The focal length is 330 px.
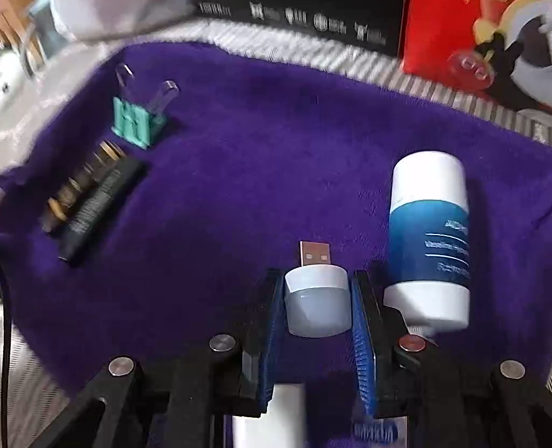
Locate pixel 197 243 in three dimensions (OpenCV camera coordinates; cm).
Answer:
(-4.2, 1.1, 17.4)

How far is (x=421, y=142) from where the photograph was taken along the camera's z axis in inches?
6.13

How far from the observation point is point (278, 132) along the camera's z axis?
0.195 metres

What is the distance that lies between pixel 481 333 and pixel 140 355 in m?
0.166

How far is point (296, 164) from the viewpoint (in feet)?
0.602

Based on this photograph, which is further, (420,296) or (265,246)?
(265,246)

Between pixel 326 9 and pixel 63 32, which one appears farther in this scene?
pixel 63 32

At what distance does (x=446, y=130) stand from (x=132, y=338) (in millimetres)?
193

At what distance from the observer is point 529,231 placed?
0.128 meters

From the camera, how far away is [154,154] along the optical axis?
0.679ft

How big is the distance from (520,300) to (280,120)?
165 mm

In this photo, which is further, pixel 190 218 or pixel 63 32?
pixel 63 32

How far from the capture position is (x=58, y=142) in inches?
8.08

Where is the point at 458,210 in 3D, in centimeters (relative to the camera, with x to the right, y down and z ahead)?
(7.5, -0.4, 12.2)

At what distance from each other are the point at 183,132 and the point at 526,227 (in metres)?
0.213

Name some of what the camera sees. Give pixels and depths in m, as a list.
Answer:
- small white USB light (315, 297): 0.109 m
- white charger plug (267, 432): 0.106 m

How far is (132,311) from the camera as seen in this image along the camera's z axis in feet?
0.537

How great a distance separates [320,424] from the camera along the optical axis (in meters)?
0.126
